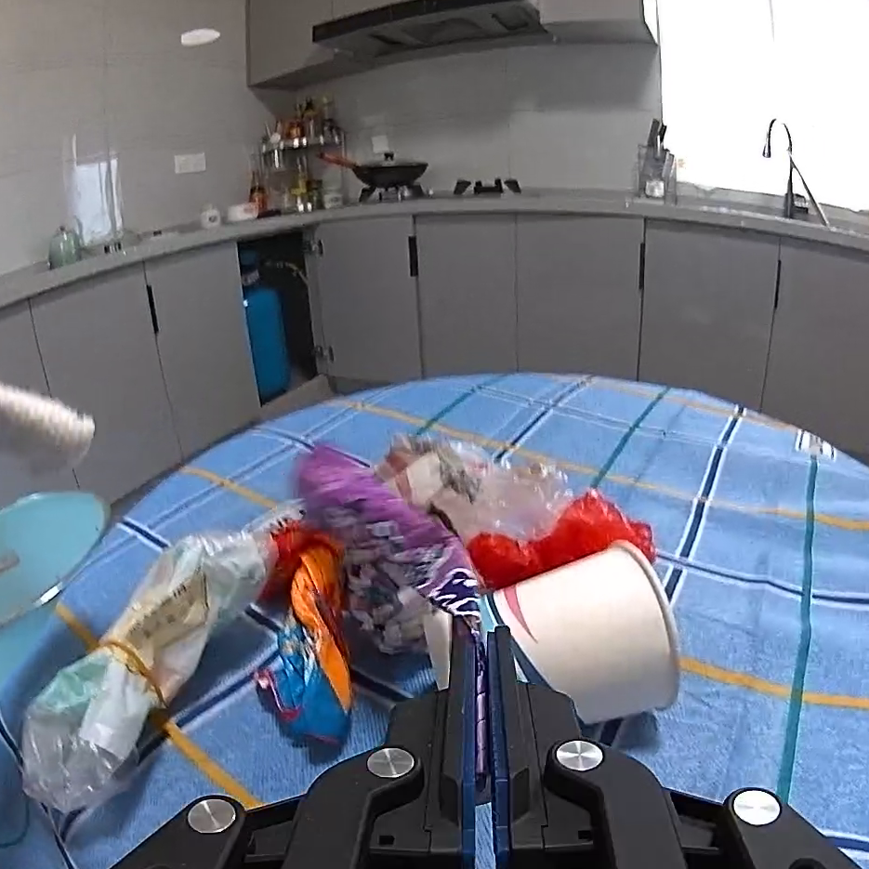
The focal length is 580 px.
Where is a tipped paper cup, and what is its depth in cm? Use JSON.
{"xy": [599, 630], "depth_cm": 19.4}
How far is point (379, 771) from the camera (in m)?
0.075
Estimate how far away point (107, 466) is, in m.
1.421
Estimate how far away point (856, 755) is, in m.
0.179
